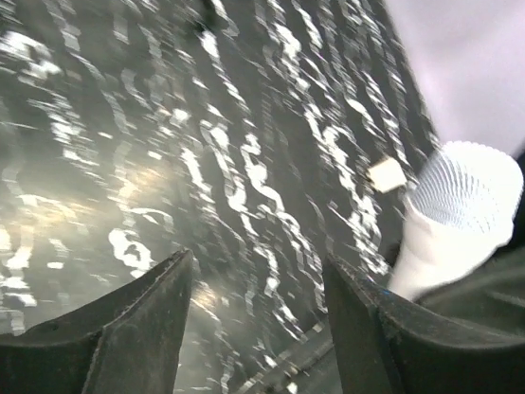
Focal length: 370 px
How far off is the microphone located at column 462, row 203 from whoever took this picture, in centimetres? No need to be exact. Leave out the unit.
16

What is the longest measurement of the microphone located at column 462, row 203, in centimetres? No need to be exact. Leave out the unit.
7

